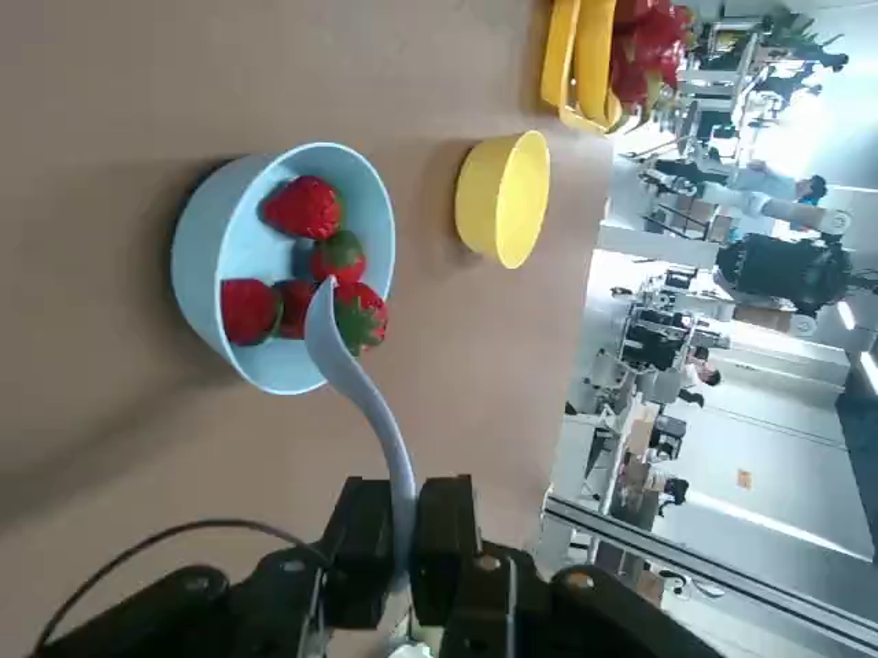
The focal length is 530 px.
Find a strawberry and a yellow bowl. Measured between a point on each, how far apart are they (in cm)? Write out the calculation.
Strawberry: pixel (306, 209), depth ≈ 25.5 cm
Yellow bowl: pixel (486, 191), depth ≈ 42.2 cm
Difference across the image ≈ 11.3 cm
Depth difference = 42.2 − 25.5 = 16.7 cm
Straight-line distance = √(difference across the image² + depth difference²) = √(11.3² + 16.7²) = 20.2 cm
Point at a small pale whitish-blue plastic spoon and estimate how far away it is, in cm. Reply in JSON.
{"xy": [404, 485], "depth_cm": 13.4}
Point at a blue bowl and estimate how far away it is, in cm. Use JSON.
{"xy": [224, 240], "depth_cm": 19.7}
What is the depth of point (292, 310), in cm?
26.7
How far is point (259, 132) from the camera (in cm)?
25.7
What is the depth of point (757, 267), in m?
2.130
